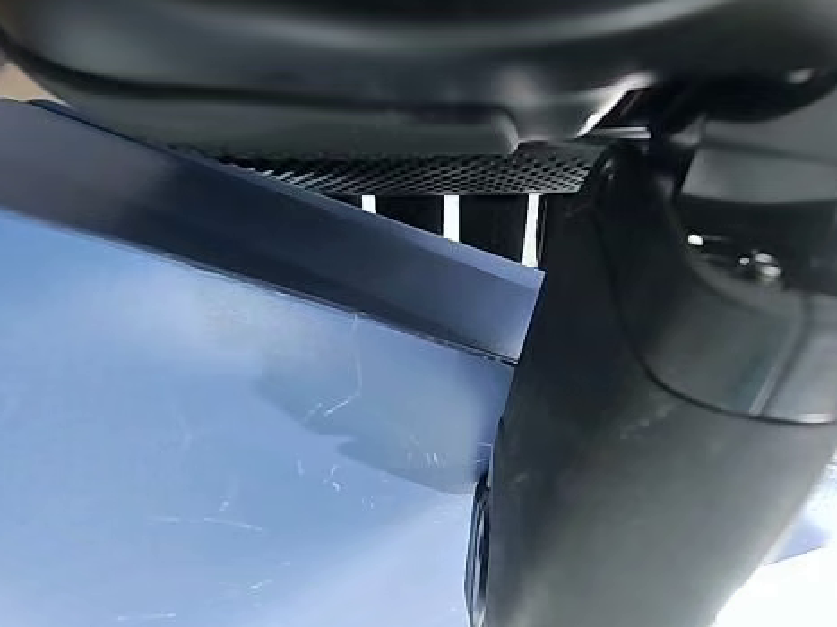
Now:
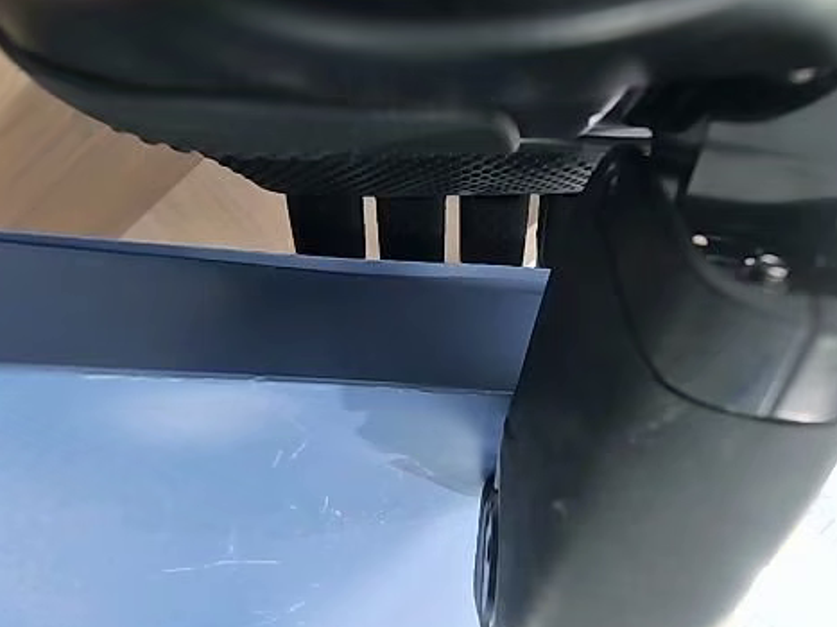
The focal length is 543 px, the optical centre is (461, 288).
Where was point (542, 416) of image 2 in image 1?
on the gripper
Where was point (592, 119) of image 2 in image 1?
on the gripper
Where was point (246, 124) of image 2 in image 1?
on the gripper
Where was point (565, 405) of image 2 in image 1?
on the gripper
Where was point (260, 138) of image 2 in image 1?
on the gripper
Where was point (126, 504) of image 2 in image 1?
out of view
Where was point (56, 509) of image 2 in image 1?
out of view
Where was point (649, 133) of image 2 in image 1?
on the gripper
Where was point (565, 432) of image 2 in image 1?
on the gripper
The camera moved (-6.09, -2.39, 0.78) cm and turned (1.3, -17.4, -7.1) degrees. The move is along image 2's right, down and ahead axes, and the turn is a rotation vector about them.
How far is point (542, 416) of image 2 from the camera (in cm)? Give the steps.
In image 1: it moves with the camera, so can't triangulate
Depth by eye ~ 7.3 cm
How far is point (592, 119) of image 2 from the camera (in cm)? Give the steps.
In image 1: it moves with the camera, so can't triangulate
Depth by eye ~ 6.1 cm
